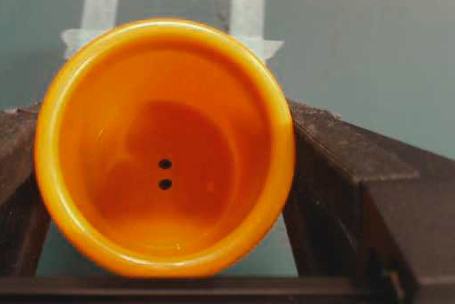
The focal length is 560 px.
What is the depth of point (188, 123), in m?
0.151
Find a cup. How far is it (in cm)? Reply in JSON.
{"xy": [165, 149], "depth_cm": 15.3}
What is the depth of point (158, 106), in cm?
14.9
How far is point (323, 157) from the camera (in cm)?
10.0
